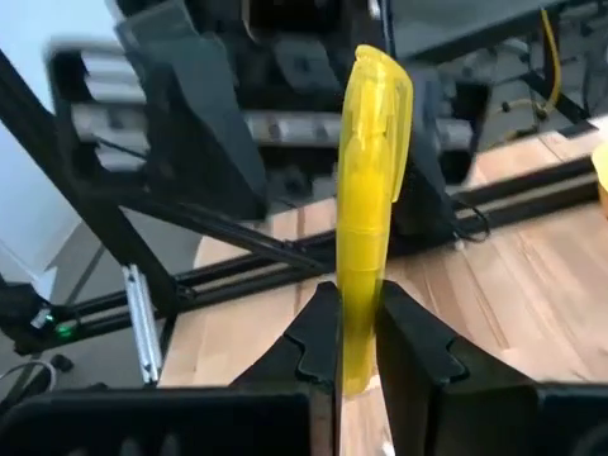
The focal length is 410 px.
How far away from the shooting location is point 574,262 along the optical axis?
445 millimetres

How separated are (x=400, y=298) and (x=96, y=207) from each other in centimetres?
50.6

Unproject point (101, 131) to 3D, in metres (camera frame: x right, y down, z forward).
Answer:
(-0.078, -0.038, 0.162)

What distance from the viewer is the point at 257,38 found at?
18.0 centimetres

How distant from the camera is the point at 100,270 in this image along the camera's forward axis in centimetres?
276.1

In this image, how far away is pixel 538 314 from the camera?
1.360ft

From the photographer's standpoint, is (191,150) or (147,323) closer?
(191,150)

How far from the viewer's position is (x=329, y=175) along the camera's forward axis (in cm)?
19.9

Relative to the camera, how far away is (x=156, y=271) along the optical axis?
1.918 ft

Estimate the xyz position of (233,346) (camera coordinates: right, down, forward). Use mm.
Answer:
(-91, 154, 536)

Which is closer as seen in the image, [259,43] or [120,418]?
[120,418]

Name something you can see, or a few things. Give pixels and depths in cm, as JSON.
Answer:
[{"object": "yellow marker", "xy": [367, 190], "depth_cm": 8.7}]

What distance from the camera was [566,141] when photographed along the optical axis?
2.004 feet

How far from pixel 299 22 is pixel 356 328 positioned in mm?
147

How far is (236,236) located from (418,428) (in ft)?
1.612

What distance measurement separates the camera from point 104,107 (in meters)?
0.159

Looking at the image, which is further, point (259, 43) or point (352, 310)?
point (259, 43)

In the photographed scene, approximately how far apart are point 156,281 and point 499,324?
1.474 ft
